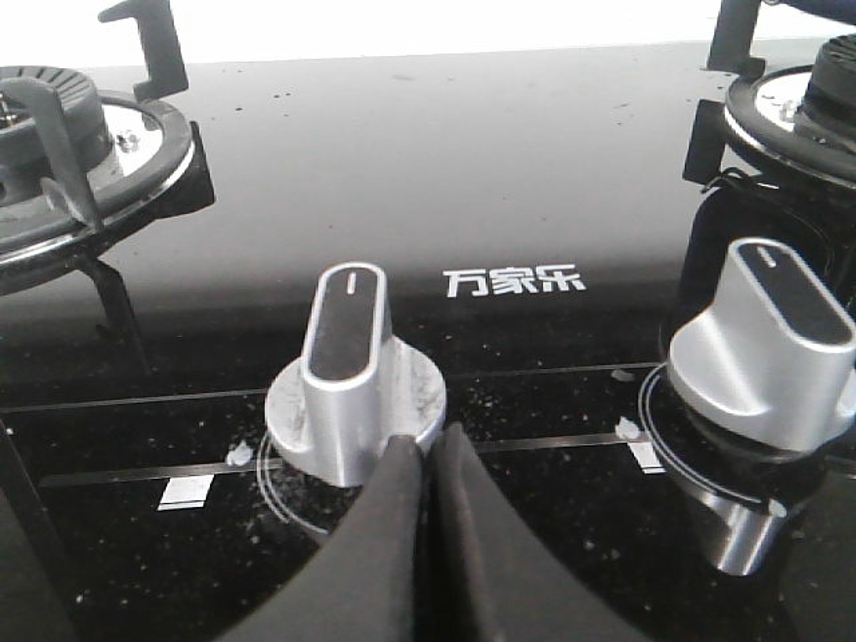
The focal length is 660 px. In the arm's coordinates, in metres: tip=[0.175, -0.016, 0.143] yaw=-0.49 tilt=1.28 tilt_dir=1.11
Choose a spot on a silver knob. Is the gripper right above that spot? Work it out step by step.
Silver knob: pixel (351, 381)
Spot straight below the gripper: (432, 588)
Error right in the image: about -0.015 m
Error up in the image: about 0.019 m
Image right, in the arm's axes = (cos(yaw), sin(yaw)) = (cos(-0.49), sin(-0.49)) = (0.882, -0.471)
Image up, in the arm's axes = (-sin(yaw), cos(yaw)) = (0.471, 0.882)
Move = error right * image right + error up * image up = -0.015 * (0.882, -0.471) + 0.019 * (0.471, 0.882) = (-0.004, 0.024) m
New position = tip + move = (0.175, -0.016) + (-0.004, 0.024) = (0.171, 0.008) m
Length of the move = sqrt((-0.004)^2 + 0.024^2) = 0.024 m
Lined up (within 0.02 m)? 0.024 >= 0.02, so no
